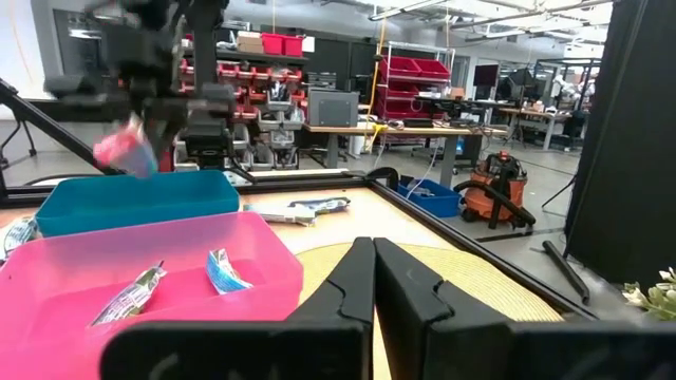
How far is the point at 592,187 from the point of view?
1.886m

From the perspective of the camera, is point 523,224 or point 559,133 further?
point 559,133

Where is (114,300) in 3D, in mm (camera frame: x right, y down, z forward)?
(-243, 118, 365)

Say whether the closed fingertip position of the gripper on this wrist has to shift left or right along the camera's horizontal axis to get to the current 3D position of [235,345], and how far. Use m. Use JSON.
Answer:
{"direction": "left", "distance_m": 0.021}

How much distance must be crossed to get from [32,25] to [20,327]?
4847mm

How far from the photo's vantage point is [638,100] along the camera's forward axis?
160.7cm

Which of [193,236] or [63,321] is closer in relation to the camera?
[63,321]

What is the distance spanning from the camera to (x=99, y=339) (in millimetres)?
250

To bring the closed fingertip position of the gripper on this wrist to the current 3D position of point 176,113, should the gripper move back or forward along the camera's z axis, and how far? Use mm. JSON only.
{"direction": "forward", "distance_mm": 272}

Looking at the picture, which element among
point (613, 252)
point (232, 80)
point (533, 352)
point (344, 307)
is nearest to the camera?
point (533, 352)

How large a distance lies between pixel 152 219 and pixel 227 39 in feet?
7.080

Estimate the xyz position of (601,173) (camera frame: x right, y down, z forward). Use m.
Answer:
(1.410, -0.097, 1.820)

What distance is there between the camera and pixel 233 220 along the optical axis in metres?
0.450

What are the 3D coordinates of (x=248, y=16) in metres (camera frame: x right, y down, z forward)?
(-1.065, -2.051, 3.966)

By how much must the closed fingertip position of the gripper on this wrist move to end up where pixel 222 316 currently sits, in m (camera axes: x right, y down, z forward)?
(-0.113, 0.090, 0.188)

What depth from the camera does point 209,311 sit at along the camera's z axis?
29.1 centimetres

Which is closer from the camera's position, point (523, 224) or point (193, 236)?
point (193, 236)

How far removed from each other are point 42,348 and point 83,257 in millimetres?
178

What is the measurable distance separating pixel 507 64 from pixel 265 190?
204.92 inches

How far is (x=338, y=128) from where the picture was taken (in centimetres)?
246.0

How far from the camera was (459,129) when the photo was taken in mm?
3114

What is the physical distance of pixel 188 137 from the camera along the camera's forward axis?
66.3 cm

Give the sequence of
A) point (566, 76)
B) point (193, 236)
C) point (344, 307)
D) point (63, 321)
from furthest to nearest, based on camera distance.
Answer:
point (566, 76)
point (193, 236)
point (63, 321)
point (344, 307)

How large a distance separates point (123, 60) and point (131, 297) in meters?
0.242

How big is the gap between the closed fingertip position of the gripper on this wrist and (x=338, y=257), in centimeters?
40.5

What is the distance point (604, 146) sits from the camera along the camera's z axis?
179.5cm

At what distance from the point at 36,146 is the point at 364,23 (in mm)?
4088
